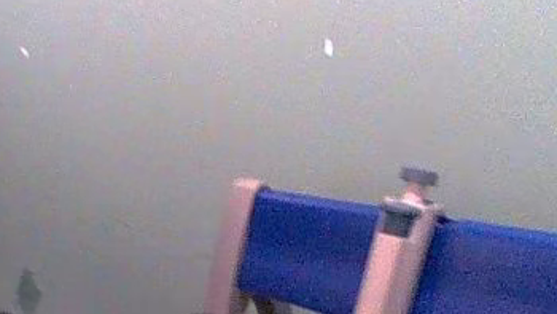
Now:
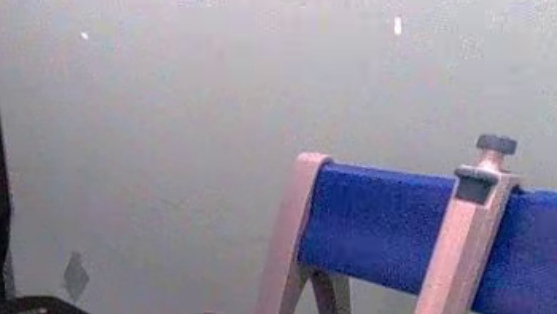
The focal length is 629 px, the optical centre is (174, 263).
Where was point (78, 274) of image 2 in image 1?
[31, 292]
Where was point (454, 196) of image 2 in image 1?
[380, 230]
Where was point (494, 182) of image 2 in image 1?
[417, 215]
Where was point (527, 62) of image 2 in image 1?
[452, 85]
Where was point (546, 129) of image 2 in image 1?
[472, 150]
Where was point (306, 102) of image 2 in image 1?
[244, 121]
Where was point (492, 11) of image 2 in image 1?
[417, 34]
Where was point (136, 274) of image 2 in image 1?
[86, 291]
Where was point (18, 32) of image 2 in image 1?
out of view
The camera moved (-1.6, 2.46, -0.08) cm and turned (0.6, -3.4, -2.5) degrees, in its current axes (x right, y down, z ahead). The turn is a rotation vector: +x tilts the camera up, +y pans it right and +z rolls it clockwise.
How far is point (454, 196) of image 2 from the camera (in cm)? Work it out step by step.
Same point in image 1: (380, 230)
Lens distortion: small
Corrected for the turn = (380, 230) rotated by (-0.6, 3.4, 2.5) degrees = (423, 246)
Parallax in y = 246 − 196 = 50 px
Pixels from centre = 246 − 263 = -17 px
Depth = (focal length × move down − pixels from centre × move ahead) / parallax = (629 × 2.46 − (-17) × (-0.08)) / 50 = (1547.34 − 1.36) / 50 = 1545.98 / 50 = 30.9 cm
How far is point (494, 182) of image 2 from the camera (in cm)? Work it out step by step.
Same point in image 1: (417, 215)
Lens distortion: small
Corrected for the turn = (417, 215) rotated by (-0.6, 3.4, 2.5) degrees = (463, 232)
Parallax in y = 232 − 182 = 50 px
Pixels from centre = 232 − 263 = -31 px
Depth = (focal length × move down − pixels from centre × move ahead) / parallax = (629 × 2.46 − (-31) × (-0.08)) / 50 = (1547.34 − 2.48) / 50 = 1544.86 / 50 = 30.9 cm
